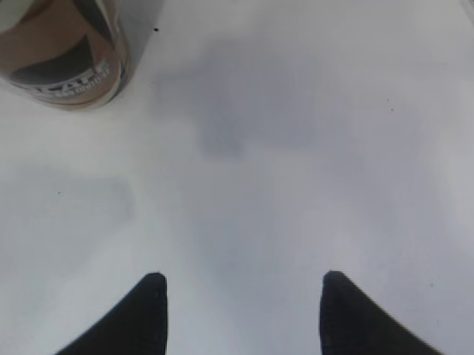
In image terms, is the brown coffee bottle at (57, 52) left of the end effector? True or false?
true
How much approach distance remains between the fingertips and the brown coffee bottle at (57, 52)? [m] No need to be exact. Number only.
0.05
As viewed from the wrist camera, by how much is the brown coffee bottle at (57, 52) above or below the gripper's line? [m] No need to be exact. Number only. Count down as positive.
-0.07
